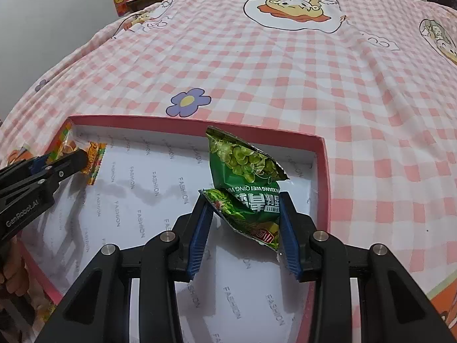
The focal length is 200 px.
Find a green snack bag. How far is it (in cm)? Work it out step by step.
Position in the image: (246, 174)
Endpoints: (226, 221), (261, 150)
Span in pixels = sqrt((261 - 226)^2 + (221 - 150)^2) = 79 px
Actual span ≈ 4.5 cm
Depth = focal length * actual span / span in pixels = 200 * 4.5 / 79 = 11.4 cm
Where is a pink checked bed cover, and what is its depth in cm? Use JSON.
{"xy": [281, 22], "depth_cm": 37.6}
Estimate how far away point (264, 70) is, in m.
0.253
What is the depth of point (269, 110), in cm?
20.0
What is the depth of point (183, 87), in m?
0.238
